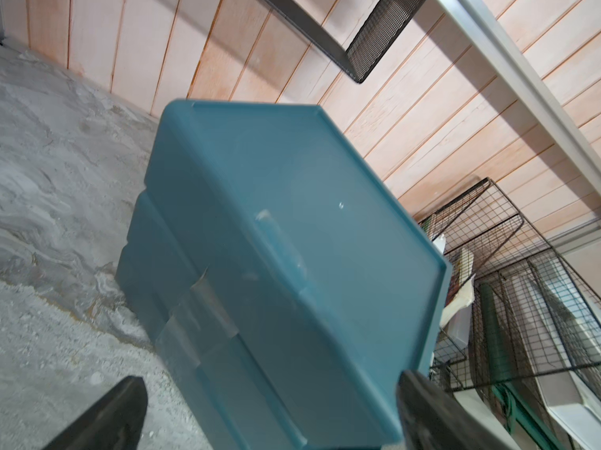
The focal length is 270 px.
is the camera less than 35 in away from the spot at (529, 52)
Yep.

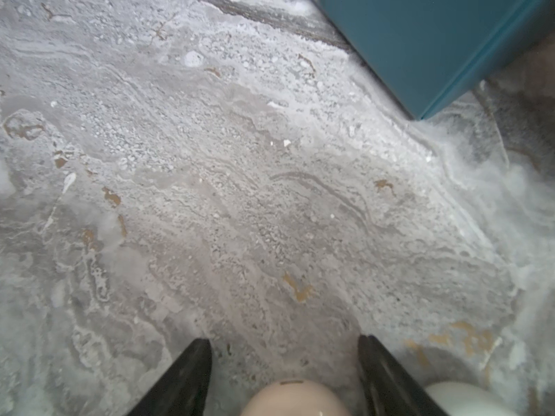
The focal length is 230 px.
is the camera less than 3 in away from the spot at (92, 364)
Nope.

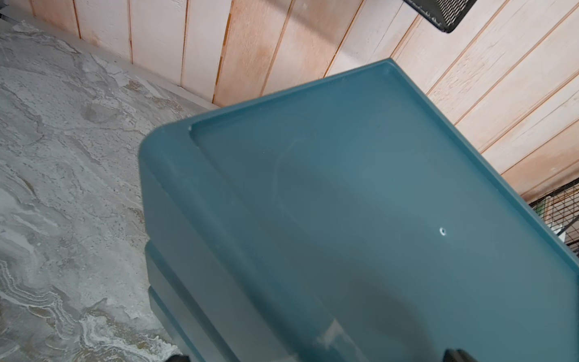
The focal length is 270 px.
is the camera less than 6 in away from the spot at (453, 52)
Nope.

